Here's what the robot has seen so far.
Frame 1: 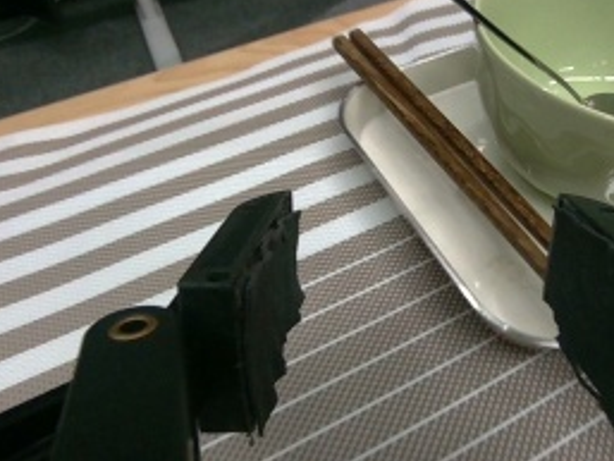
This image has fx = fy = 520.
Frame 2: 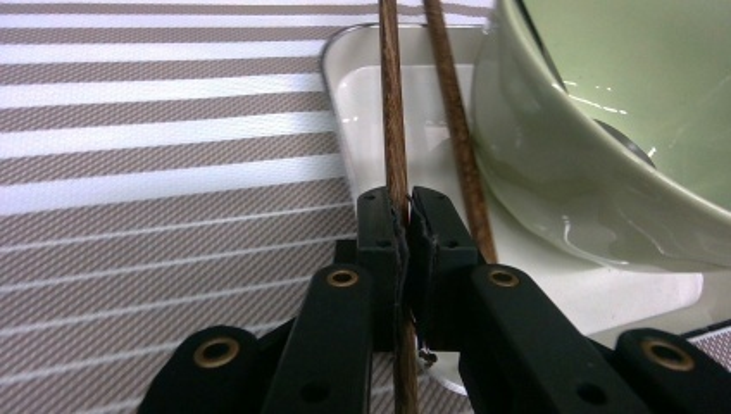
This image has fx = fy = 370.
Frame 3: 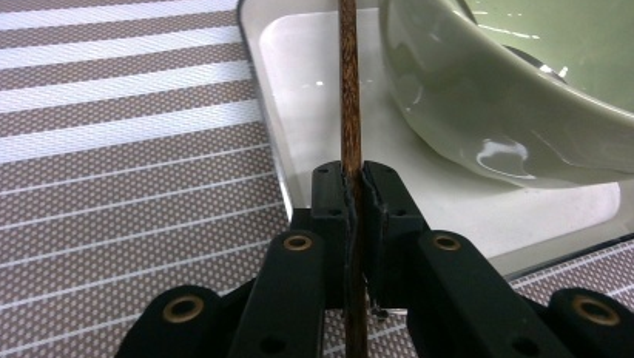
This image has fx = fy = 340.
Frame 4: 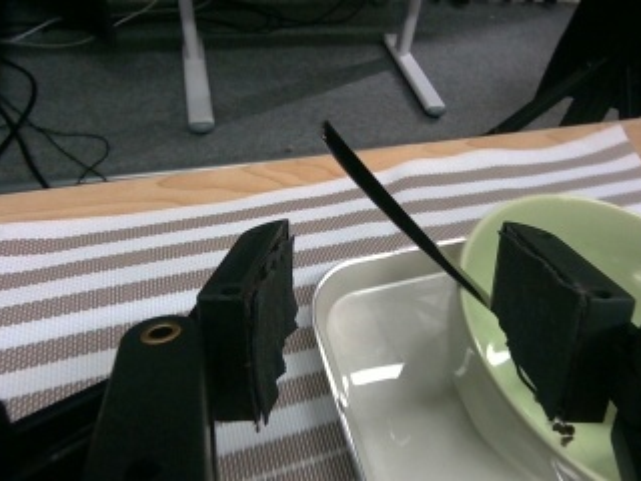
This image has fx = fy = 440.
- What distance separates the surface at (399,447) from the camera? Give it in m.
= 0.170
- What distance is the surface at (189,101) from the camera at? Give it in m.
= 1.284
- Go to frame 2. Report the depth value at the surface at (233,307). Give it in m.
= 0.110
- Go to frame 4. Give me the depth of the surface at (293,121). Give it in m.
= 1.319
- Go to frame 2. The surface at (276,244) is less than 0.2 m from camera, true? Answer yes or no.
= Yes
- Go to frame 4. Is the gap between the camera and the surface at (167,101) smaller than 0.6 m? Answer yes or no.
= No
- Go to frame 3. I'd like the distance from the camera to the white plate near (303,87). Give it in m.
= 0.141
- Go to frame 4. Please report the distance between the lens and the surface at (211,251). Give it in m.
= 0.233
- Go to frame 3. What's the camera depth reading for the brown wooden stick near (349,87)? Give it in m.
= 0.121
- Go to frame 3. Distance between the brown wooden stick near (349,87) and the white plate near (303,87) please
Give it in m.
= 0.028
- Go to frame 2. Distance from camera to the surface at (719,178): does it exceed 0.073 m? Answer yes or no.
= Yes
